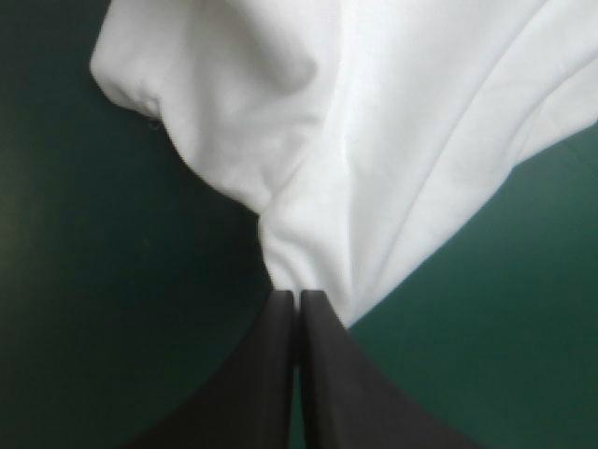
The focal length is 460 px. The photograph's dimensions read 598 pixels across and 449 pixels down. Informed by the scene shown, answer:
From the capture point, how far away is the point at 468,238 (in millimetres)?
183

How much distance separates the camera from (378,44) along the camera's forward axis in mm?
144

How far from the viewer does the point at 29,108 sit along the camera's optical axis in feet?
0.473

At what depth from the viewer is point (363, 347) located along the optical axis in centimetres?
18.0

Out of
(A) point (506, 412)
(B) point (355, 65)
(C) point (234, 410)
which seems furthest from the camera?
(A) point (506, 412)

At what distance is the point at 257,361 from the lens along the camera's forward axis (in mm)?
82

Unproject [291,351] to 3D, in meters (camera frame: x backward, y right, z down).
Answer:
(-0.099, -0.001, 0.032)

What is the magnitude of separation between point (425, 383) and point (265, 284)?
79mm

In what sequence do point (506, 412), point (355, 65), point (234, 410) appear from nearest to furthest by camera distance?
point (234, 410), point (355, 65), point (506, 412)

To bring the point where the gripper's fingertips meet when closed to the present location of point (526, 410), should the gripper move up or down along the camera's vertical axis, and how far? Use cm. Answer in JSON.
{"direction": "down", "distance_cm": 5.9}

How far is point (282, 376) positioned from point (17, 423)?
12.6cm

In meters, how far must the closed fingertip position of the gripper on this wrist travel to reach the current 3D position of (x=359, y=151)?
0.055

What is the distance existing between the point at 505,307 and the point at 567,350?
1.54 inches

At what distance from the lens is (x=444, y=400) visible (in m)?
0.191

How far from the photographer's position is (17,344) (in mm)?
152

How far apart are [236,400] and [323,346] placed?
0.023m

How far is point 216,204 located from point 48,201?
53 millimetres

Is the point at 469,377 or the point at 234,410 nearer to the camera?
the point at 234,410

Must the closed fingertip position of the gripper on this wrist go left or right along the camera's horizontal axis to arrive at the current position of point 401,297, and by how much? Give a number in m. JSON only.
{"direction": "right", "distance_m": 0.040}

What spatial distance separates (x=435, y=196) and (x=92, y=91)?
116 mm

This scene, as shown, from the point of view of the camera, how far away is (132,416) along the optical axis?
0.163 metres

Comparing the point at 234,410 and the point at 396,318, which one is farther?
the point at 396,318

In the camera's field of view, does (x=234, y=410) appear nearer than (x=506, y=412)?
Yes

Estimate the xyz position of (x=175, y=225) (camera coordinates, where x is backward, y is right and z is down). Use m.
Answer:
(-0.159, -0.041, 0.008)

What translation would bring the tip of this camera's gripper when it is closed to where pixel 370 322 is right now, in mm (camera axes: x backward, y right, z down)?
(-59, 27, 15)

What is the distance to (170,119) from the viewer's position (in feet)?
0.459

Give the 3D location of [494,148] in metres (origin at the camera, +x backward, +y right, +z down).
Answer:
(-0.153, 0.065, -0.017)
